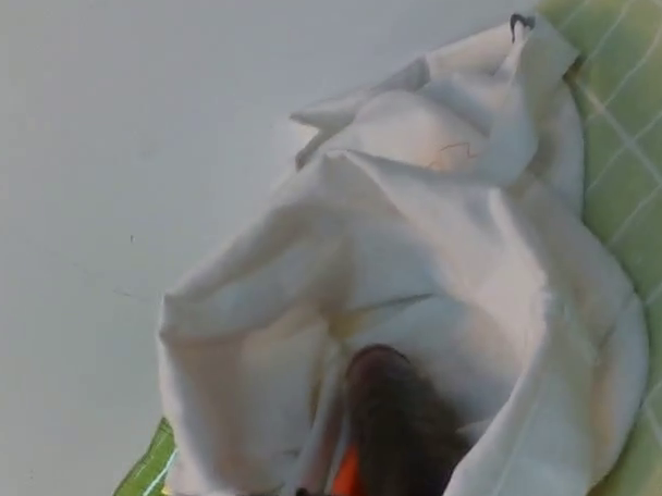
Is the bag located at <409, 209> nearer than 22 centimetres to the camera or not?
No.
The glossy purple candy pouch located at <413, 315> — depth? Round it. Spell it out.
No glossy purple candy pouch visible.
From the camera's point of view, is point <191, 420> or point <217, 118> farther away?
Point <217, 118>.
